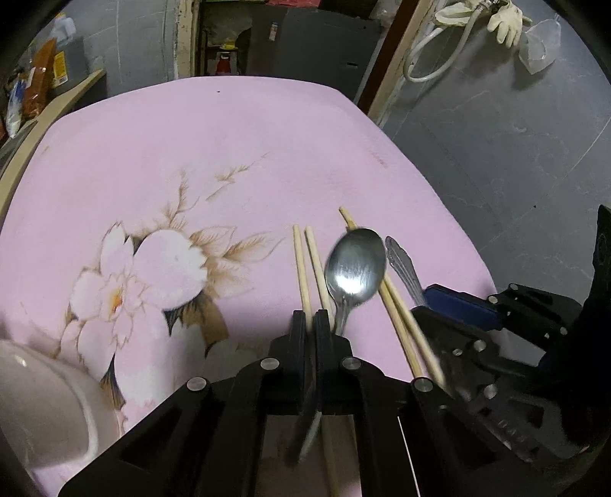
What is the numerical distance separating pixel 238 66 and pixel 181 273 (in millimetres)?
1659

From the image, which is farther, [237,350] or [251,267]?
[251,267]

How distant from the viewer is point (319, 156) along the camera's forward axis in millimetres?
188

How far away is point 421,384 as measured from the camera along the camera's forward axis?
0.06m

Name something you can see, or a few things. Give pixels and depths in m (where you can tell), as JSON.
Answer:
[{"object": "white bowl", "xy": [41, 405]}, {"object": "pink floral cloth", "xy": [228, 152], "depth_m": 0.167}, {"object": "steel spoon", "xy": [356, 267], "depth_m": 0.130}]

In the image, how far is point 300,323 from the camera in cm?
10.8

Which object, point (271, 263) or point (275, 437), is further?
point (271, 263)

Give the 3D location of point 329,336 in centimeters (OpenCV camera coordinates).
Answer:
(1.0, 3.3, 9.6)

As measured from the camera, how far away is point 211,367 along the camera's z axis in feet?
0.33

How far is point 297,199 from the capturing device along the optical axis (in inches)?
6.32

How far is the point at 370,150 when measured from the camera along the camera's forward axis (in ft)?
0.70

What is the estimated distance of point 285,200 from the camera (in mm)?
158

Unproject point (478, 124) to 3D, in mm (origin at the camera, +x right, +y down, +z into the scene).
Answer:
(546, -423, 505)

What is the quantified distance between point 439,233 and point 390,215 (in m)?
0.05

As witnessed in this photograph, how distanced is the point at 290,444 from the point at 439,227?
0.651 feet

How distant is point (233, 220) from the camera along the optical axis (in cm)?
14.1

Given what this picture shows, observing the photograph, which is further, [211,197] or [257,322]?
[211,197]

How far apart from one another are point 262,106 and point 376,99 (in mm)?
777
